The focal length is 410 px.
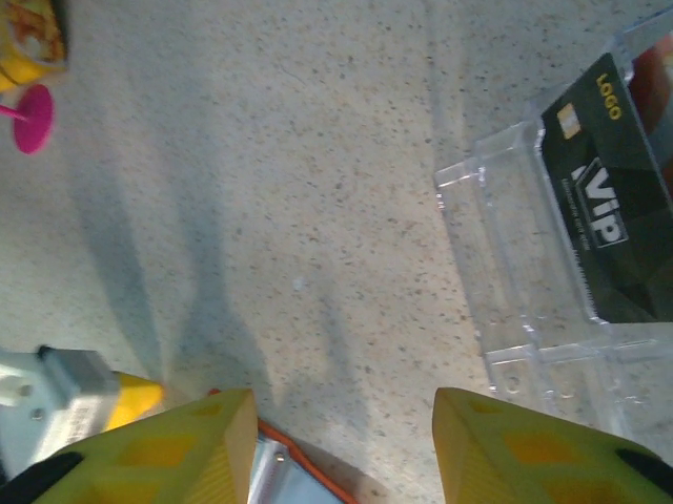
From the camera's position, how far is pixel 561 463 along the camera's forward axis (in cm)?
6.0

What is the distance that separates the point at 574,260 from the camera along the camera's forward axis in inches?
6.51

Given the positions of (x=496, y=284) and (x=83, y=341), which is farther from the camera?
(x=83, y=341)

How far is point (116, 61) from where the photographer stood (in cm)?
37.8

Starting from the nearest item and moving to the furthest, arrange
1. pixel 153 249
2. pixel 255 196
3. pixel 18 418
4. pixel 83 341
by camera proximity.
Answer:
pixel 18 418 < pixel 255 196 < pixel 153 249 < pixel 83 341

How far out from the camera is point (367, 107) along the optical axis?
263 mm

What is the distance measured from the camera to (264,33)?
30.3cm

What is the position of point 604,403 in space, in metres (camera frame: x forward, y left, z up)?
(0.200, -0.130, -0.072)

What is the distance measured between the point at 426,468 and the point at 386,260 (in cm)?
12.3

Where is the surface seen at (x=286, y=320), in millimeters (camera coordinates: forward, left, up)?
(283, 35, -44)

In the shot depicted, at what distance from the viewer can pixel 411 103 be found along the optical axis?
250mm

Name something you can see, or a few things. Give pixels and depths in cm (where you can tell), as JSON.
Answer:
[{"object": "clear tray", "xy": [505, 273]}, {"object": "black VIP card", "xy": [610, 200], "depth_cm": 14.0}]

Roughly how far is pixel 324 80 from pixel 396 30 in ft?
0.183

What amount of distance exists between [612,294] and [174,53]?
360 millimetres

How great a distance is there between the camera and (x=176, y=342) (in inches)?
12.89

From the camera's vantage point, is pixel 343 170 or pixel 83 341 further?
pixel 83 341

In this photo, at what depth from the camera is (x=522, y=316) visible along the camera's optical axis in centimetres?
21.8

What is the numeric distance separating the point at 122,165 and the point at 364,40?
0.241m
